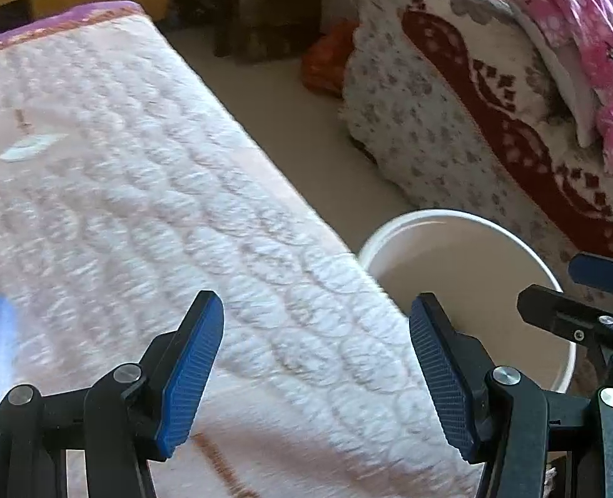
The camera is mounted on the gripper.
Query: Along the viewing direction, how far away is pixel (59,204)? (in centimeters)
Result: In camera coordinates, pixel (59,204) has a depth of 25 centimeters.
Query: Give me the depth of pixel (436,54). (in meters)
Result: The estimated depth of pixel (436,54) from the camera is 0.64 meters.
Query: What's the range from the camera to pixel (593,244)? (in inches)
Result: The depth of pixel (593,244) is 20 inches.
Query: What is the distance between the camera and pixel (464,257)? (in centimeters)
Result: The estimated depth of pixel (464,257) from the camera is 47 centimeters.
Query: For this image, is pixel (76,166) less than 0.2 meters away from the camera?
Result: No
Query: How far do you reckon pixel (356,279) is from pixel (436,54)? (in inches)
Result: distance from pixel (356,279) to pixel (436,54) is roughly 23 inches
